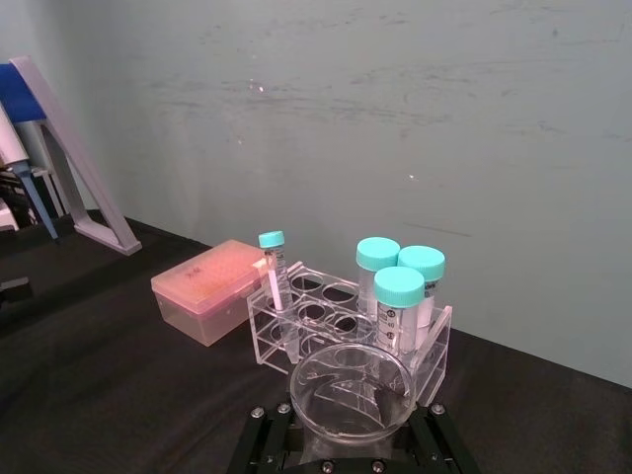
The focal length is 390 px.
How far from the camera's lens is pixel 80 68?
115.1 cm

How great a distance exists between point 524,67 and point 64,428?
0.66 m

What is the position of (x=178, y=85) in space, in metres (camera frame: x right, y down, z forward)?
(-0.329, -0.367, 0.930)

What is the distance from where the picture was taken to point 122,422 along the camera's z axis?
0.33 metres

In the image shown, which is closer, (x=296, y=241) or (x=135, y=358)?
(x=135, y=358)

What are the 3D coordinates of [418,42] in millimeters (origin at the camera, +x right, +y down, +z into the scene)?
(155, -294, 582)

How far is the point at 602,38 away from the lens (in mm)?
462

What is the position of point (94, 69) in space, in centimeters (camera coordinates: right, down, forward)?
(-63.6, -48.5, 110.9)

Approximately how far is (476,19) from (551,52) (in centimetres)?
10.8

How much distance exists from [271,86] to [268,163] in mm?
165

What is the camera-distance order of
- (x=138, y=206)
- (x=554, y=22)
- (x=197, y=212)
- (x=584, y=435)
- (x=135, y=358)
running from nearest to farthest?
1. (x=584, y=435)
2. (x=135, y=358)
3. (x=554, y=22)
4. (x=197, y=212)
5. (x=138, y=206)

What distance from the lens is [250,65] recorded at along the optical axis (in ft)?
2.56

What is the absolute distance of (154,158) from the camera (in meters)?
1.11

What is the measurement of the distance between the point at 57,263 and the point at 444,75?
0.64 metres

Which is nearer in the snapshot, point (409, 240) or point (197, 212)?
point (409, 240)

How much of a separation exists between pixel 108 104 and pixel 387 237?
36.82 inches

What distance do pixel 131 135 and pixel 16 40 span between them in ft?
2.04

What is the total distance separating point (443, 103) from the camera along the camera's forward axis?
59.6 centimetres

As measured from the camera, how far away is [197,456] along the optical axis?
0.30 meters

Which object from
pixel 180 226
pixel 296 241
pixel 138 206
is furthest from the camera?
pixel 138 206

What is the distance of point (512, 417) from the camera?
12.13 inches

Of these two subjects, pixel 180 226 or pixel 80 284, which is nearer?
pixel 80 284

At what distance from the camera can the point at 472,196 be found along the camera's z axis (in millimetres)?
629
